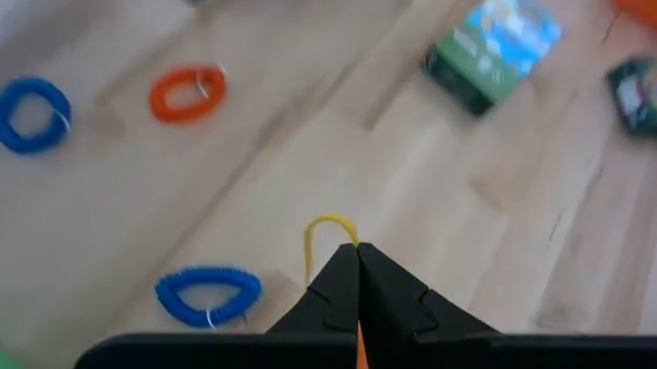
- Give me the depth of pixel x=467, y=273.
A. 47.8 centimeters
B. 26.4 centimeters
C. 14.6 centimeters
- B
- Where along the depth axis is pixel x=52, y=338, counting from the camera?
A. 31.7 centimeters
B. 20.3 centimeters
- B
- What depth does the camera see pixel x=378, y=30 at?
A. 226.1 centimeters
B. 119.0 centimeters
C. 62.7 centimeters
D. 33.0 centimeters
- D
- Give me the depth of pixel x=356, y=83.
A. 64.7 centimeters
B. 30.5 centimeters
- B
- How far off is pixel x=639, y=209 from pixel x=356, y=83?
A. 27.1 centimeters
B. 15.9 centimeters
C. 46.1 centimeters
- A
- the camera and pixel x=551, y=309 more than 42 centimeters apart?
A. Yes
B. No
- B
